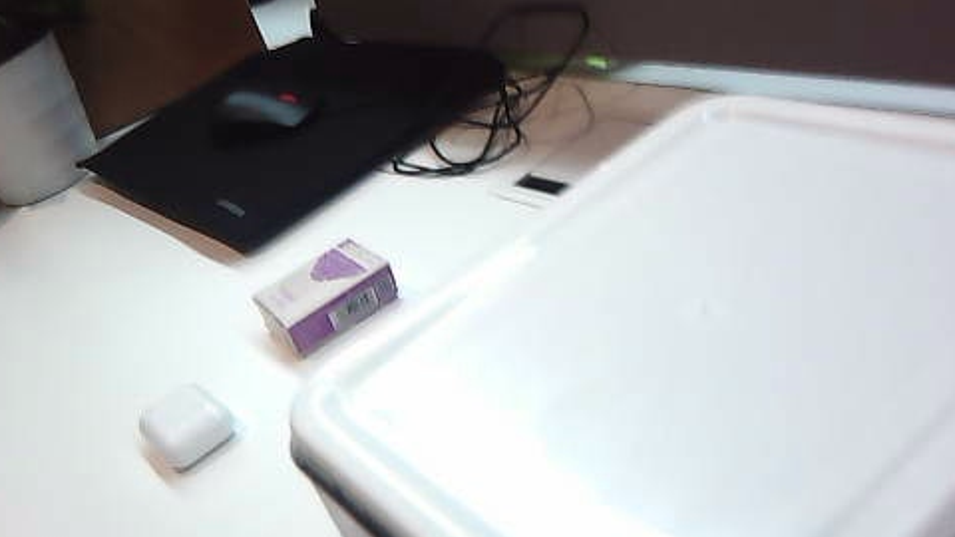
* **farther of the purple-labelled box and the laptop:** The laptop.
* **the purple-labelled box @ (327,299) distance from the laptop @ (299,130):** 283 millimetres.
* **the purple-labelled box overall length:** 79 millimetres.
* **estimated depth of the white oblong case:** 482 millimetres.
